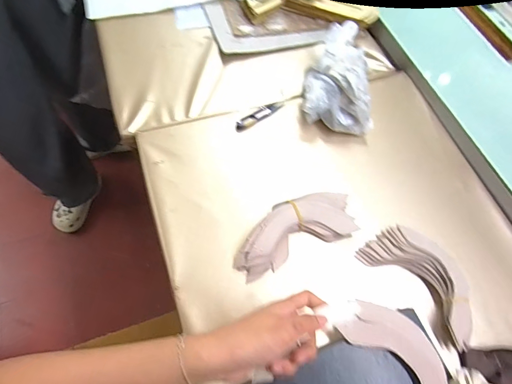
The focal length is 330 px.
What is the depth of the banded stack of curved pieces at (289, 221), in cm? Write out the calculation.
Edge pixels: (233, 258), (346, 205)
Actual size across the line of sight ≈ 17.7 cm
Apparent size = √((346 − 233)² + (258 − 205)²) = 125 px
Depth = focal length × actual size ÷ apparent size = 330 × 17.7 ÷ 125 = 46.7 cm
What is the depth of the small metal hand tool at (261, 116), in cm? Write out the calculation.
Edge pixels: (235, 128), (283, 101)
Actual size across the line of sight ≈ 9.5 cm
Apparent size = √((283 − 235)² + (128 − 101)²) = 55 px
Depth = focal length × actual size ÷ apparent size = 330 × 9.5 ÷ 55 = 57.0 cm
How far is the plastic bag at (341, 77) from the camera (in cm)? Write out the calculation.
Edge pixels: (333, 23), (341, 133)
Actual size across the line of sight ≈ 18.8 cm
Apparent size = √((341 − 333)² + (133 − 23)²) = 110 px
Depth = focal length × actual size ÷ apparent size = 330 × 18.8 ÷ 110 = 56.4 cm
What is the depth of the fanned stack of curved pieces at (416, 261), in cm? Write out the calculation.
Edge pixels: (361, 246), (469, 345)
Actual size across the line of sight ≈ 20.5 cm
Apparent size = √((469 − 361)² + (345 − 246)²) = 147 px
Depth = focal length × actual size ÷ apparent size = 330 × 20.5 ÷ 147 = 46.0 cm
